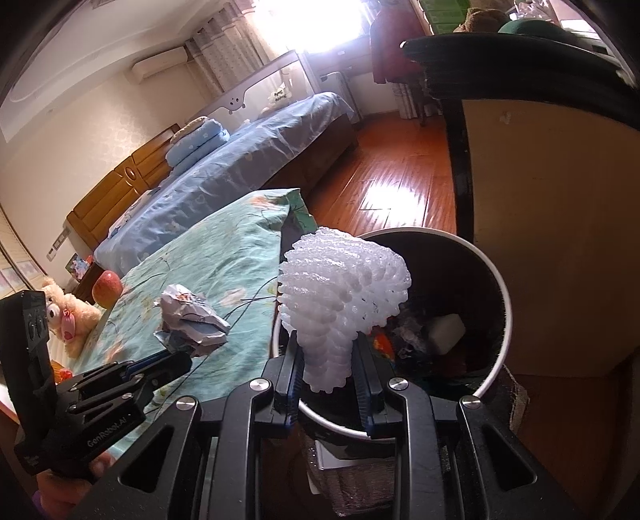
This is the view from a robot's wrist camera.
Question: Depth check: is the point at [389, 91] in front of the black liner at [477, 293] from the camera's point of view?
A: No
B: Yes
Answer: A: No

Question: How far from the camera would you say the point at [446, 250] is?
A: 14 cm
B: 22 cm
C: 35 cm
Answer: B: 22 cm

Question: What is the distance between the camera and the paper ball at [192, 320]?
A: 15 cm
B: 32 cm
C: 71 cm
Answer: A: 15 cm

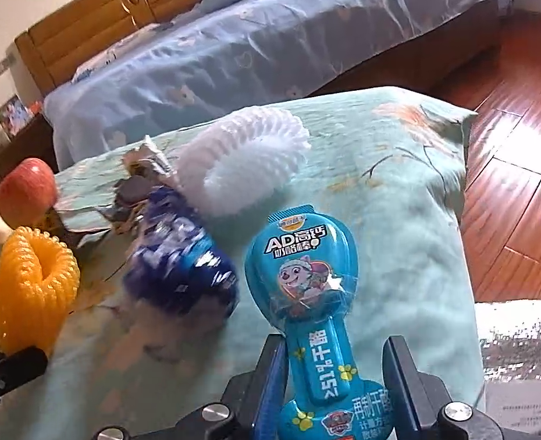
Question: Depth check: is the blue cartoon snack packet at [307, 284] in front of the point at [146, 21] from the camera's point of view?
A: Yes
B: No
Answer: A: Yes

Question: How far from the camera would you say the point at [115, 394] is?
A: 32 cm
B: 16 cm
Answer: B: 16 cm

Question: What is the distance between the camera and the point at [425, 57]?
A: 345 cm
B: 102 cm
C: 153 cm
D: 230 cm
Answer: B: 102 cm

